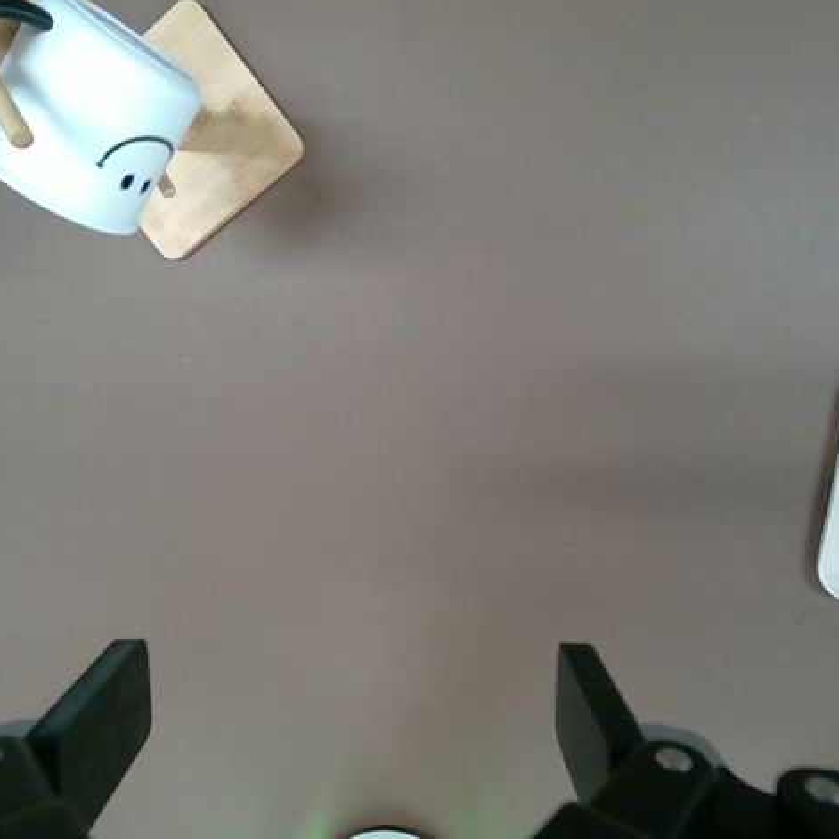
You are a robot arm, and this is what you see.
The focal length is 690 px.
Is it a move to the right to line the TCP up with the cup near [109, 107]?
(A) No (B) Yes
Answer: A
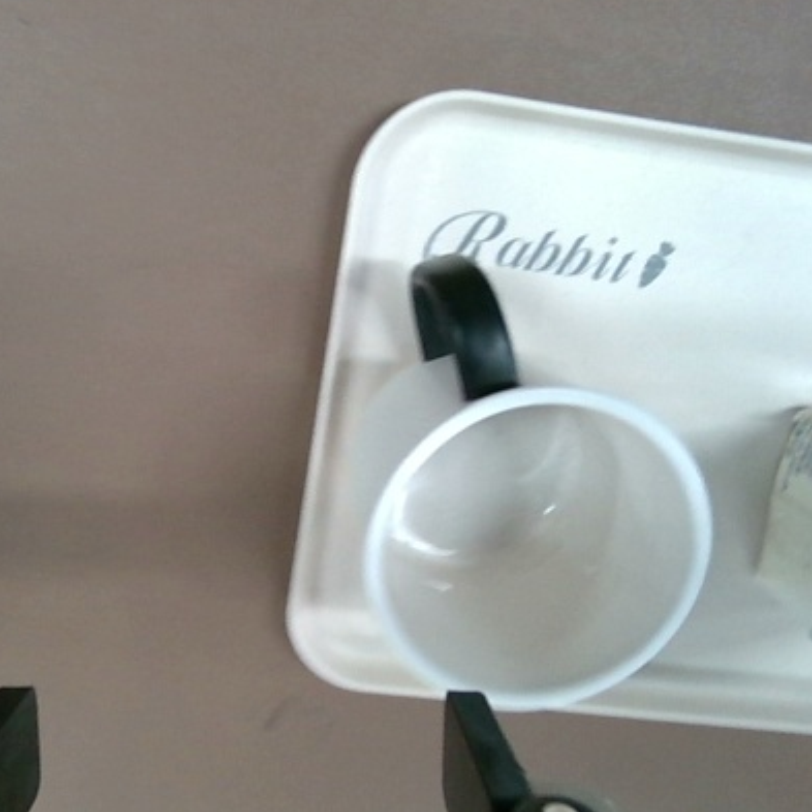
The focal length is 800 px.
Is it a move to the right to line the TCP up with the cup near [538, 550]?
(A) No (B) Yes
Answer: B
